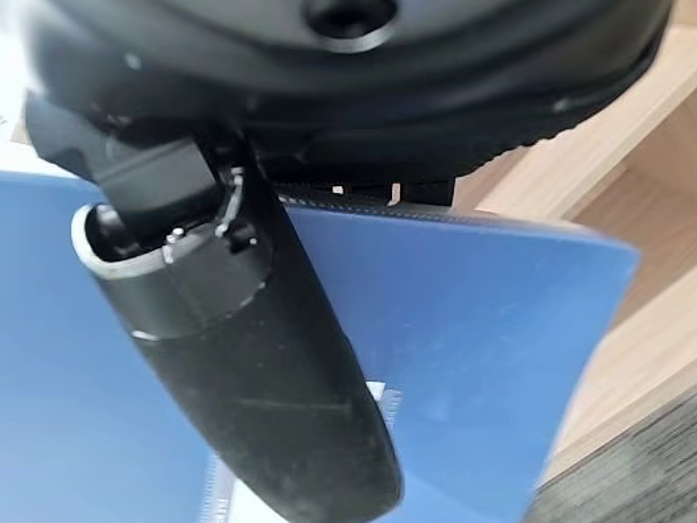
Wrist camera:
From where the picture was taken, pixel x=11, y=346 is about 9.7 cm away.
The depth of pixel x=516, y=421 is 13.2 cm.
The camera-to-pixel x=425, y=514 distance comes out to 14.4 cm.
